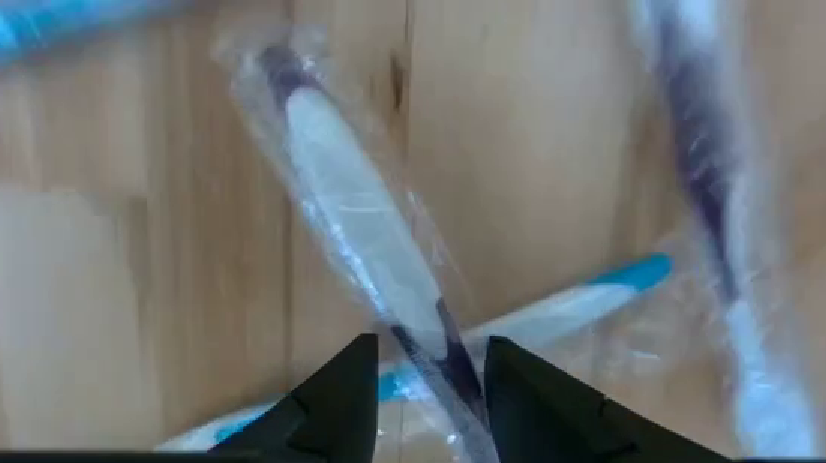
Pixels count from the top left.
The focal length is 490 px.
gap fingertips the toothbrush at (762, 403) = 8.9 cm
